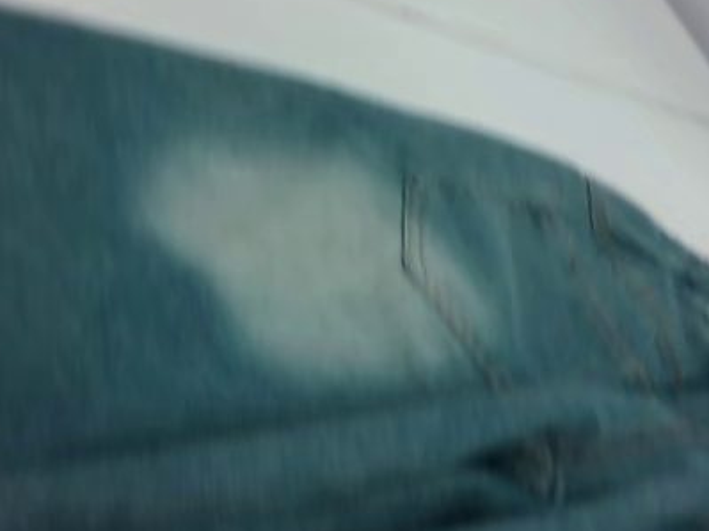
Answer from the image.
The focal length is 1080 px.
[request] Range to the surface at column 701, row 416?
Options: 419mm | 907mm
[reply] 419mm
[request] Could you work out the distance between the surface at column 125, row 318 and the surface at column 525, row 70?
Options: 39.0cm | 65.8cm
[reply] 39.0cm
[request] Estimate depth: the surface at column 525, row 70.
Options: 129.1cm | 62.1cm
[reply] 62.1cm
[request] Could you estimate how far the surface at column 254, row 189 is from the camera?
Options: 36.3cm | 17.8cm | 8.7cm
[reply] 36.3cm
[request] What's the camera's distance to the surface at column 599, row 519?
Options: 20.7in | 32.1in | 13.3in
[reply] 13.3in
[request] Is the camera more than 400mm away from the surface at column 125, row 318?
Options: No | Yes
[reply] No
